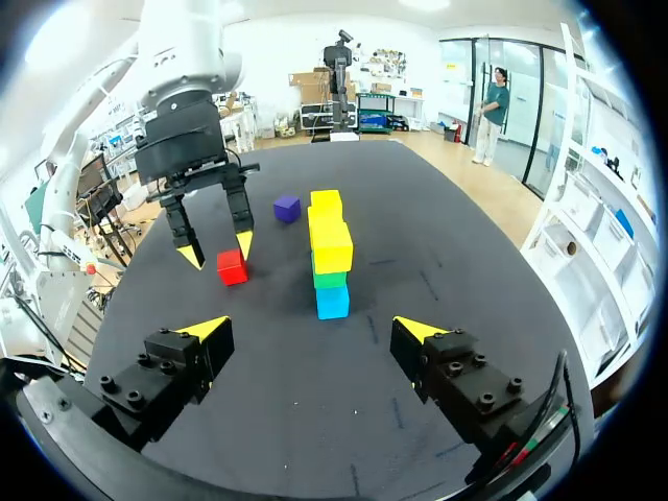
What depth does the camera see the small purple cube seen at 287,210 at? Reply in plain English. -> Around 32.7 centimeters.
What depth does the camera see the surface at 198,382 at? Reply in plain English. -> Around 6.1 centimeters.
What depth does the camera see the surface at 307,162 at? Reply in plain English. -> Around 53.6 centimeters.
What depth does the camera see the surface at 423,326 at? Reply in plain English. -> Around 8.6 centimeters.
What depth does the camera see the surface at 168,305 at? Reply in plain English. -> Around 22.8 centimeters.
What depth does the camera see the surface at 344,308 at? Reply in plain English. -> Around 20.8 centimeters.
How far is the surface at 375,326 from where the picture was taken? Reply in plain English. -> Its depth is about 20.6 centimeters.
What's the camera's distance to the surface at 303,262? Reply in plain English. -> It's roughly 27.8 centimeters from the lens.
